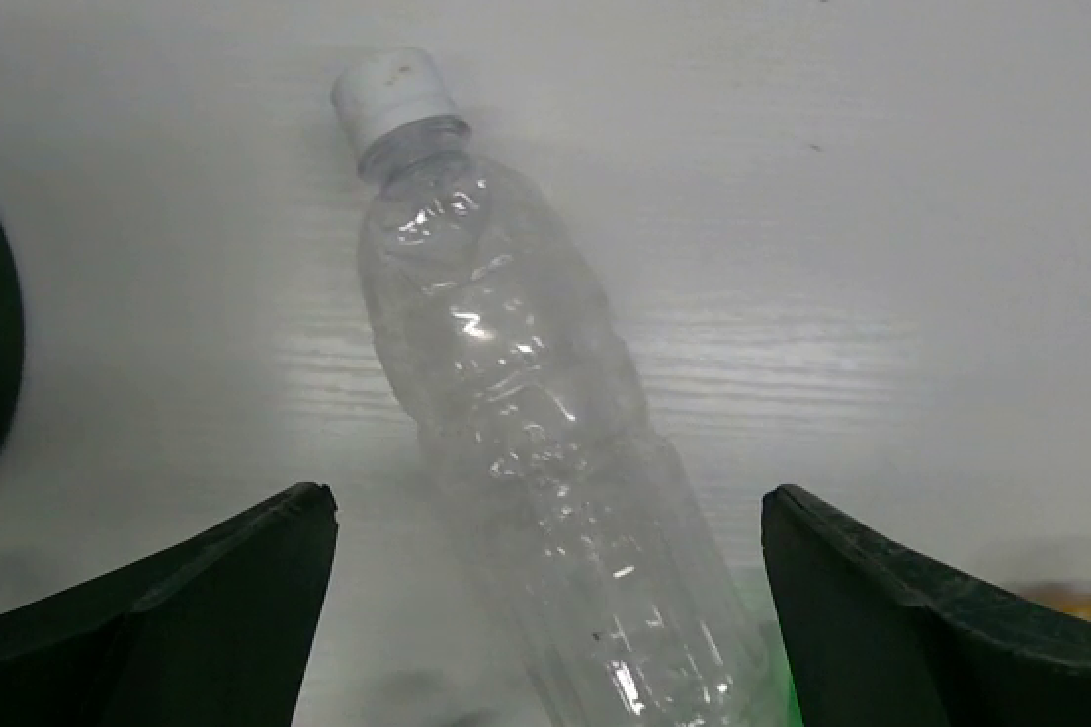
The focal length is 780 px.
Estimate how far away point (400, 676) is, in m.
0.25
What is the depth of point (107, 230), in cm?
23.7
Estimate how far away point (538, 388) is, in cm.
25.0
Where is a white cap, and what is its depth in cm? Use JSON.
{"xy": [396, 89], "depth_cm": 21.9}
